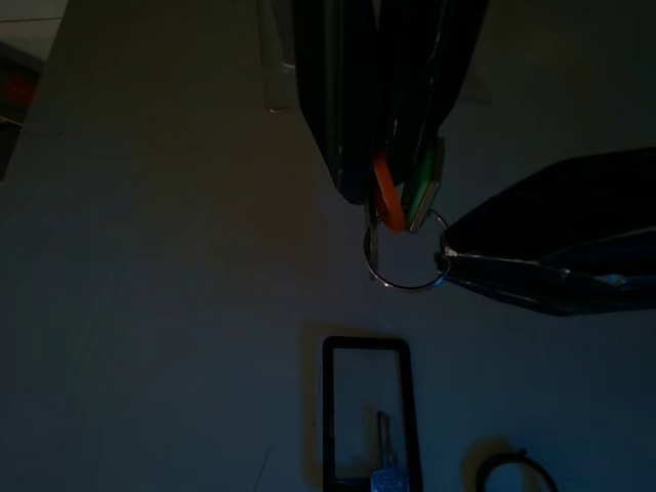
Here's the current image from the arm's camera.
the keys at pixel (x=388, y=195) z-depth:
9cm
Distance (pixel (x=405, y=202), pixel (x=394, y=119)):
2cm
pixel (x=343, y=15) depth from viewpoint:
6cm
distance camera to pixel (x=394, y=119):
7cm
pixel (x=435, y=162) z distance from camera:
8cm
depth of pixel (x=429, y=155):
8cm
